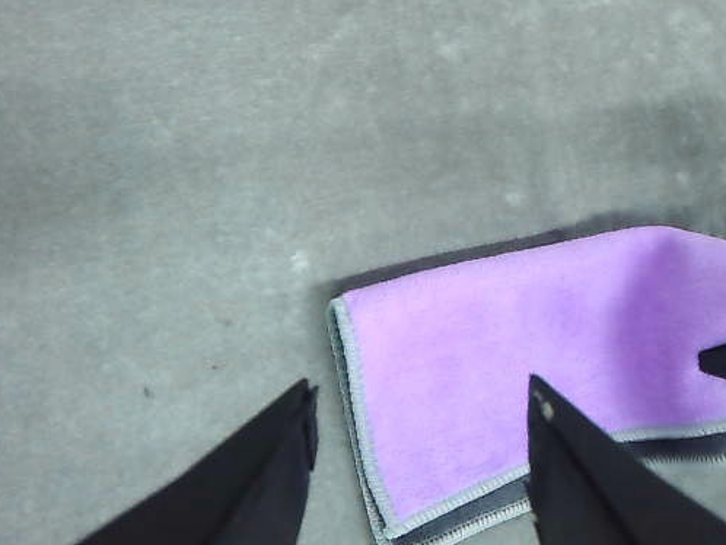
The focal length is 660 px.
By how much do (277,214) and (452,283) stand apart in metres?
0.090

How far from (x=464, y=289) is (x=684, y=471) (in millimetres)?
185

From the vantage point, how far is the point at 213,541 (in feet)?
0.258

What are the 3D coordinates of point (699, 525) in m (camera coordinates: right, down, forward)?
(0.040, 0.030, 0.077)

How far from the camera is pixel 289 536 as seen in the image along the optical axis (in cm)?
10.9

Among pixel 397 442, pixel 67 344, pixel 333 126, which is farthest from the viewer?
pixel 333 126

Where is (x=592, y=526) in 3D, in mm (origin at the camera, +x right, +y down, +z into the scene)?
(30, 34, 87)

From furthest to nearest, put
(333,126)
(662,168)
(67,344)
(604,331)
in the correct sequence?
(662,168) → (604,331) → (333,126) → (67,344)

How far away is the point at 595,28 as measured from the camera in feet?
1.294

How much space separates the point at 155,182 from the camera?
0.992 ft

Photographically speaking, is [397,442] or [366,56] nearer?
[397,442]

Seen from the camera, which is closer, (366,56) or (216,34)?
(216,34)

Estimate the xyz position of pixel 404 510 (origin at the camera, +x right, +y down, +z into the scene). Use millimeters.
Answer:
(19, 109, 309)

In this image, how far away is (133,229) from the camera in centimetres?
29.7

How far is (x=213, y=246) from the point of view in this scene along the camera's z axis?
307 mm

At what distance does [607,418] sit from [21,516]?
0.277 m

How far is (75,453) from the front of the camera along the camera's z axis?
0.925ft

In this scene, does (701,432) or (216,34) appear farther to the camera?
(701,432)

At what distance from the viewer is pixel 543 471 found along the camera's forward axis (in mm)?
109

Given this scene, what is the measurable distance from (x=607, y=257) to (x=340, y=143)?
6.12 inches

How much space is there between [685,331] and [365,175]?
0.658 feet

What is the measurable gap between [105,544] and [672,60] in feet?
1.442

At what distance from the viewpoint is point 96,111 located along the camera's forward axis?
29.8 cm
